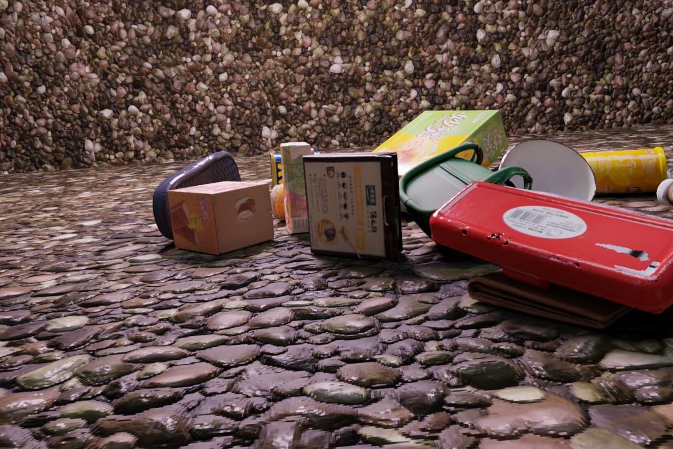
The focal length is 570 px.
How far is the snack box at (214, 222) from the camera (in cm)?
74.1
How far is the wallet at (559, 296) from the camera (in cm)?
45.2
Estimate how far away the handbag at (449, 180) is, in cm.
63.0
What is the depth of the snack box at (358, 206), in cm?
62.7
